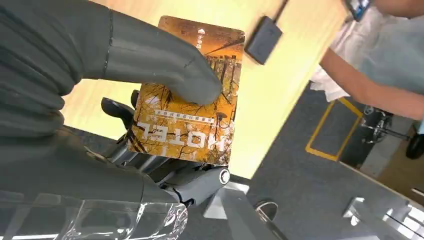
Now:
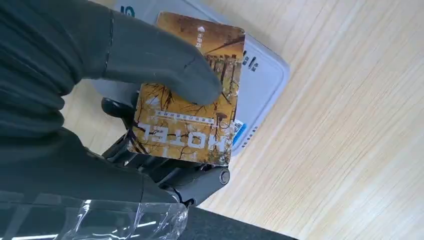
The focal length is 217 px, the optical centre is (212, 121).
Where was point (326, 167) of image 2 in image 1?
hidden
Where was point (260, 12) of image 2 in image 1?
out of view
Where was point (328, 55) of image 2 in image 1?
[129, 10]
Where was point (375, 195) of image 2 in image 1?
hidden
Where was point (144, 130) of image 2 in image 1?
moved
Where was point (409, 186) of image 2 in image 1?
hidden
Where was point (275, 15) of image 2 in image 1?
out of view
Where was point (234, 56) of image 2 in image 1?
moved
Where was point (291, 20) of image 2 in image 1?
out of view
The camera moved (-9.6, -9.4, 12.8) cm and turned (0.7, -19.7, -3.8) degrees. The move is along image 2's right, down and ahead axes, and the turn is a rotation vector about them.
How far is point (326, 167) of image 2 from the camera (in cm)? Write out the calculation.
Match in image 1: hidden, so can't triangulate
Depth by eye ≈ 22.9 cm
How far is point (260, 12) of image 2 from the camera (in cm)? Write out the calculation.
Match in image 1: out of view, so can't triangulate
Depth by eye ≈ 16.0 cm
